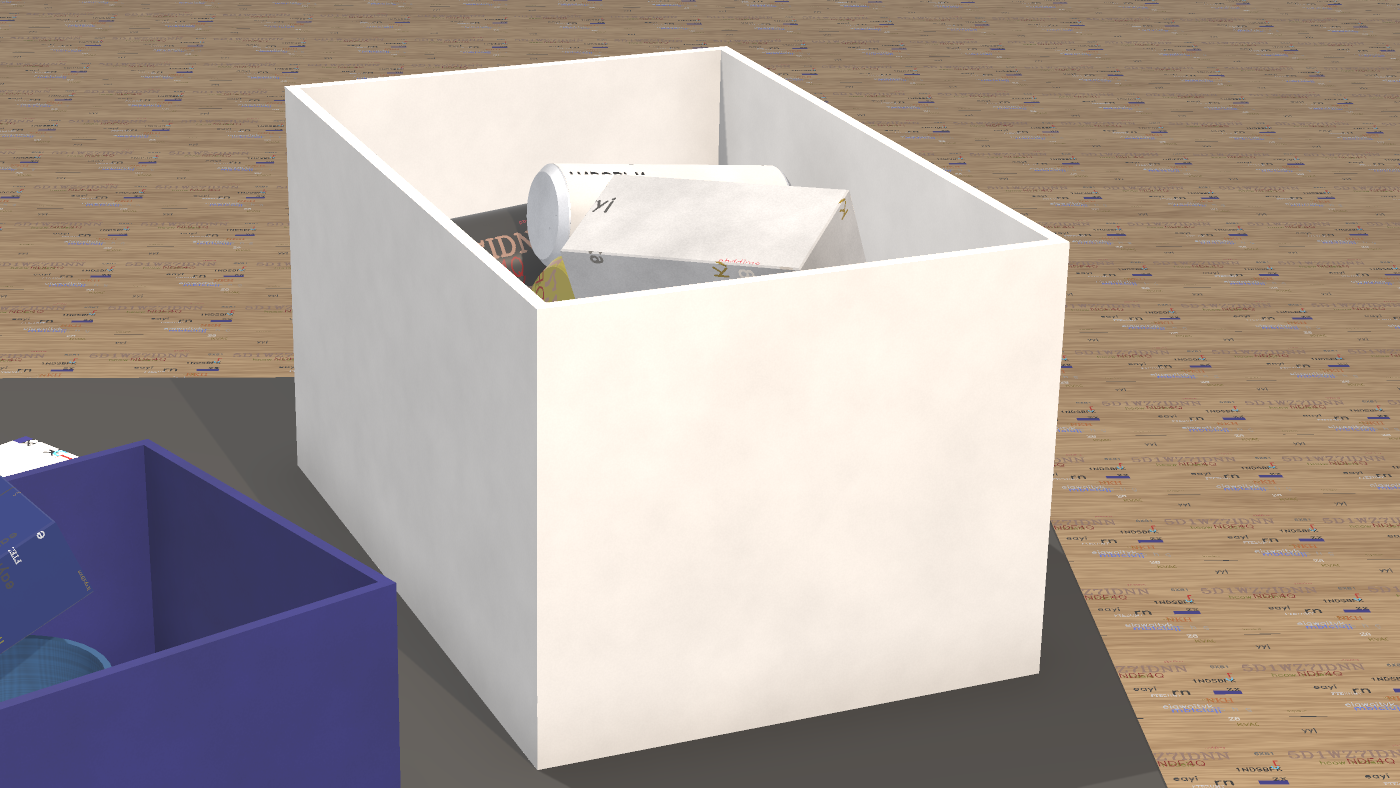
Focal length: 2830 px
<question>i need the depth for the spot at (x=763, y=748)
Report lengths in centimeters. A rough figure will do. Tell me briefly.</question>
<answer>About 130 cm.</answer>
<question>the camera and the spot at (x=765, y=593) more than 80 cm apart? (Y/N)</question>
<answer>Y</answer>
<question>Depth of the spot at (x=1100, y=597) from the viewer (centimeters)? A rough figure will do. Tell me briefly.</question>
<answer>About 291 cm from the camera.</answer>
